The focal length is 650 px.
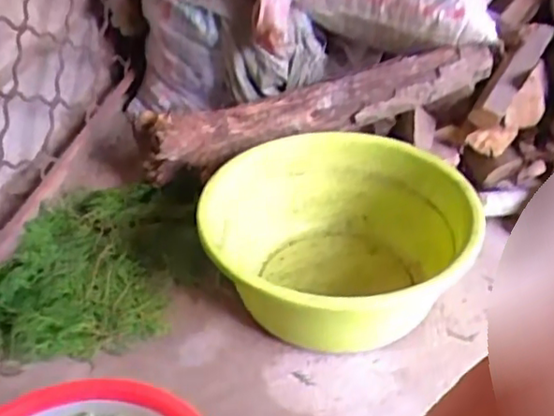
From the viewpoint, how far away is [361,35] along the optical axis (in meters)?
1.523

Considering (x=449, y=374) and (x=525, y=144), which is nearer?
(x=449, y=374)

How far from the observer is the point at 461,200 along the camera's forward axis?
121.6 centimetres

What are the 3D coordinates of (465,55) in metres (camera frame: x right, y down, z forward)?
(0.370, -0.299, 1.264)

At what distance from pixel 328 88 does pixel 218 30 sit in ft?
0.915

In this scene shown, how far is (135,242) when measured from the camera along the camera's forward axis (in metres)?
1.170

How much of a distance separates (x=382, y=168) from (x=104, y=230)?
521 mm

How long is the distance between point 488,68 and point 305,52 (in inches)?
14.84

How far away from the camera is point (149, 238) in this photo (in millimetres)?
1179

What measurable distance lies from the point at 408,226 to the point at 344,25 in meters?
0.517

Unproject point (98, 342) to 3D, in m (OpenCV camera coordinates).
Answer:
(-0.285, 0.215, 1.055)

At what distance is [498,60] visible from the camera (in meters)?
1.304

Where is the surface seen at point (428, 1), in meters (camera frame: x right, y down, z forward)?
(0.295, -0.403, 1.260)

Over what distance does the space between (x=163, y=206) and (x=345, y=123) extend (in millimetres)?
390

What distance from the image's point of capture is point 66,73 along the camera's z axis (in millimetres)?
1327

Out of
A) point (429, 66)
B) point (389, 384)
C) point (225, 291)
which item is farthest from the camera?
point (429, 66)

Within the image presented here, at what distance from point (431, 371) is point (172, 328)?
0.428 m

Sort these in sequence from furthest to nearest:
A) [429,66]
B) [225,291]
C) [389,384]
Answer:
[429,66] → [225,291] → [389,384]

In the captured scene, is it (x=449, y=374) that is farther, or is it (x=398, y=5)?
(x=398, y=5)

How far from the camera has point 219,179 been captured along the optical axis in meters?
1.128

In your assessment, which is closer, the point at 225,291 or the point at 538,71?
the point at 225,291

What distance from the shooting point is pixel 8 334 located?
1.051 meters

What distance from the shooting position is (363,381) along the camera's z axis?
100.7 cm
